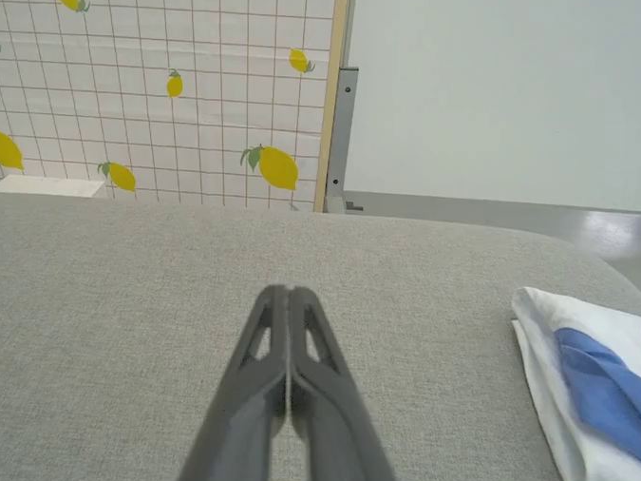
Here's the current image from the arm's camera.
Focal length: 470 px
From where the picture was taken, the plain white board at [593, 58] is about 104.4 centimeters away.
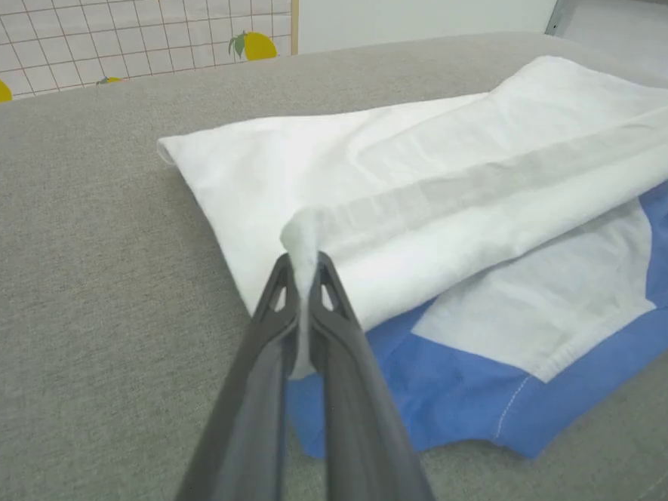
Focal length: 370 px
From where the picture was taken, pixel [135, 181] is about 23.0 centimeters away.
